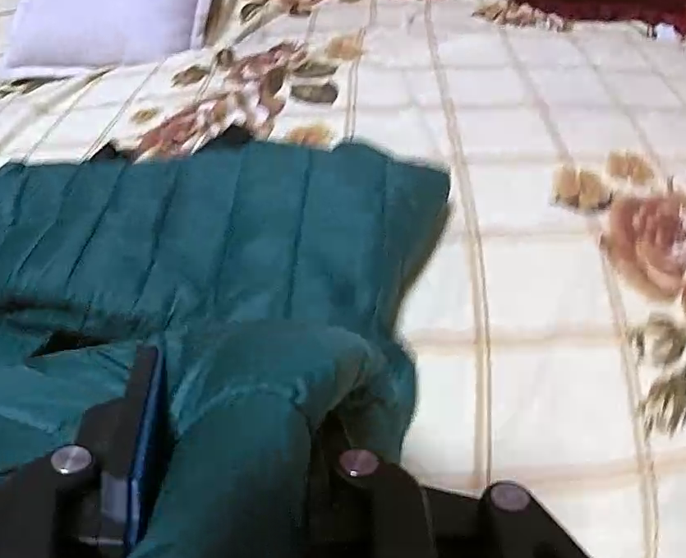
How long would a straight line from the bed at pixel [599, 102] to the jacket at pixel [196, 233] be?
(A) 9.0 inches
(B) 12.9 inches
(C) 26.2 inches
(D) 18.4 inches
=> D
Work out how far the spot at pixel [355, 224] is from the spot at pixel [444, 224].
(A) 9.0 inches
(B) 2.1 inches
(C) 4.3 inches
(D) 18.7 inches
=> C
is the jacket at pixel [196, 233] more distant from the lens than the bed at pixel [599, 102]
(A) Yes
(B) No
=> B
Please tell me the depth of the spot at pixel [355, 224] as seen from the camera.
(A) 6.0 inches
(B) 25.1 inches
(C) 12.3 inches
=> C
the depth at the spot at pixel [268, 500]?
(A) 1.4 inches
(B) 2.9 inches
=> B
